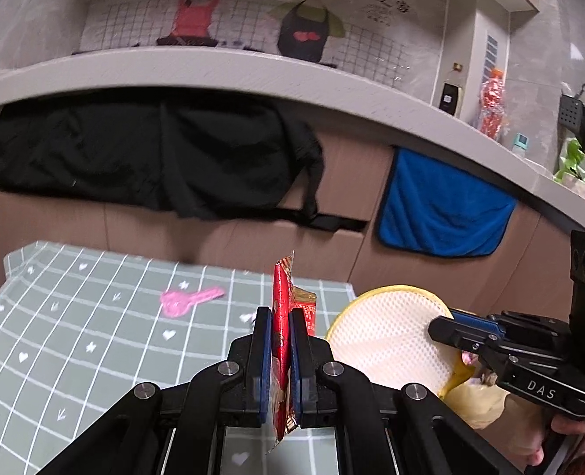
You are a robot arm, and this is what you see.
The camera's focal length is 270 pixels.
i need the depth for the pink flat wrapper at <190, 299>
Give it in inches. Tell me briefly. -> Looks like 14 in.
What's farther from the viewpoint: pixel <337, 246> or the green grid-patterned mat at <58, 343>? Tell me briefly. -> Probably pixel <337, 246>.
From this vantage point, how far off is pixel <159, 98>? Give it in inches. Tell me briefly. -> 12 in, roughly.
